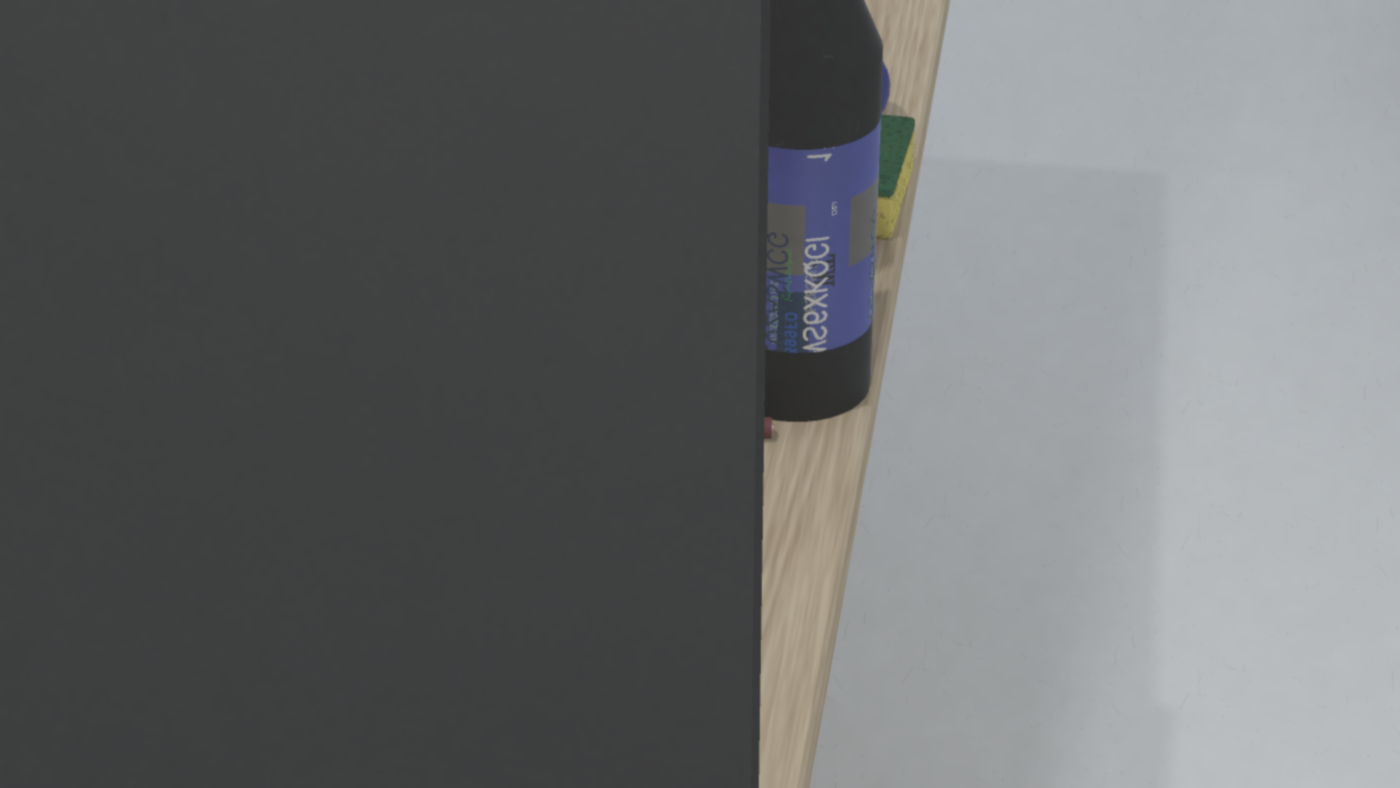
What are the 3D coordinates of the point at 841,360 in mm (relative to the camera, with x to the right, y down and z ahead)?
(69, -16, 1369)

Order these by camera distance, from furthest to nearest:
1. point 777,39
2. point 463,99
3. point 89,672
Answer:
point 777,39 > point 89,672 > point 463,99

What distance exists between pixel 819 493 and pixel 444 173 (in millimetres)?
615

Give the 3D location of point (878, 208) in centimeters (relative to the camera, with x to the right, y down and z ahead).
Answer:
(9.7, -10.1, 152.7)

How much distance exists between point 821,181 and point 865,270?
0.210ft

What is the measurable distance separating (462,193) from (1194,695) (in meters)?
1.523

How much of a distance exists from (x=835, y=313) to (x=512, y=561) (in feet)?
1.884

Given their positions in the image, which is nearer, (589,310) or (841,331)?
(589,310)

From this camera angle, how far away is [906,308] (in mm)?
2667

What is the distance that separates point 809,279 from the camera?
4.389 ft

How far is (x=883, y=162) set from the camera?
5.069 feet

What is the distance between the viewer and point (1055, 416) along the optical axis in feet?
8.218

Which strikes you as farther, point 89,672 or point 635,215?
point 89,672

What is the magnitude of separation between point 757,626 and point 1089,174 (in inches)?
84.49

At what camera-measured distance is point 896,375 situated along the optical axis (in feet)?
8.412

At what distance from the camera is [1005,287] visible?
2701mm

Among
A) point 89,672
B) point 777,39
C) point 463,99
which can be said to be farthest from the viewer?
point 777,39

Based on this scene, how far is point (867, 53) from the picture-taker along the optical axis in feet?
4.246

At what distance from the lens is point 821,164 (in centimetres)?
130.6

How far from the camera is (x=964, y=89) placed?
10.074 feet

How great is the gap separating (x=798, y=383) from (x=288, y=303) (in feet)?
2.058

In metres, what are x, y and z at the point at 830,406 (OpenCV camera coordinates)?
(0.064, 0.006, 1.380)

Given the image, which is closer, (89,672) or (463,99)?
(463,99)
